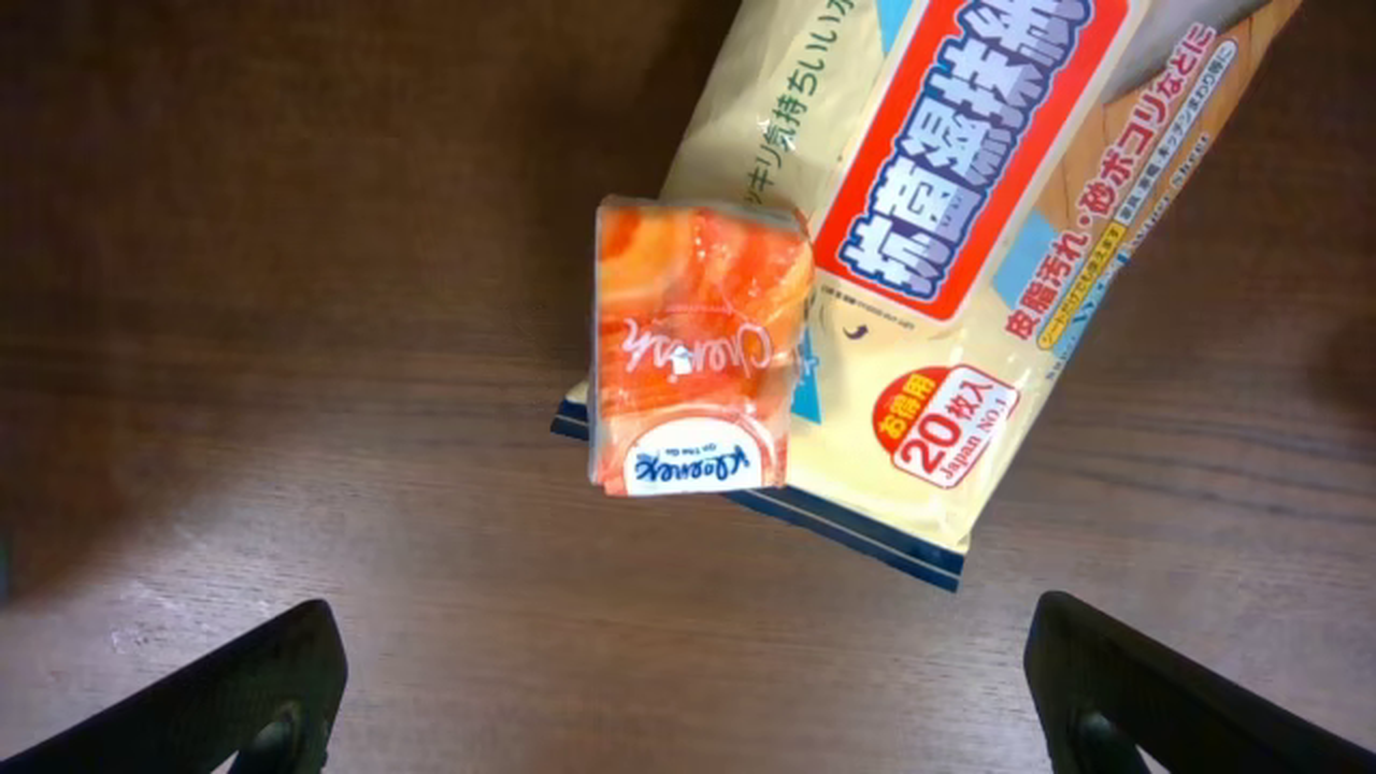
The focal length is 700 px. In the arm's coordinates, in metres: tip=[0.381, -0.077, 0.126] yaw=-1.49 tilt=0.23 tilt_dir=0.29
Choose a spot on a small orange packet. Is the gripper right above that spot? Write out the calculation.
Small orange packet: at (699, 342)
Spot straight below the gripper: (702, 444)
Offset right in the image ≈ -0.001 m
Offset up in the image ≈ 0.026 m
Image right, in the arm's axes = (cos(yaw), sin(yaw)) = (cos(-1.49), sin(-1.49)) = (0.081, -0.997)
Image up, in the arm's axes = (-sin(yaw), cos(yaw)) = (0.997, 0.081)
Move = offset right * image right + offset up * image up = -0.001 * (0.081, -0.997) + 0.026 * (0.997, 0.081) = (0.026, 0.003) m
Goal = tip + move = (0.381, -0.077) + (0.026, 0.003) = (0.407, -0.074) m
Length of the move = sqrt(0.026^2 + 0.003^2) = 0.026 m
Lined up (within 0.02 m)? 0.026 >= 0.02, so no
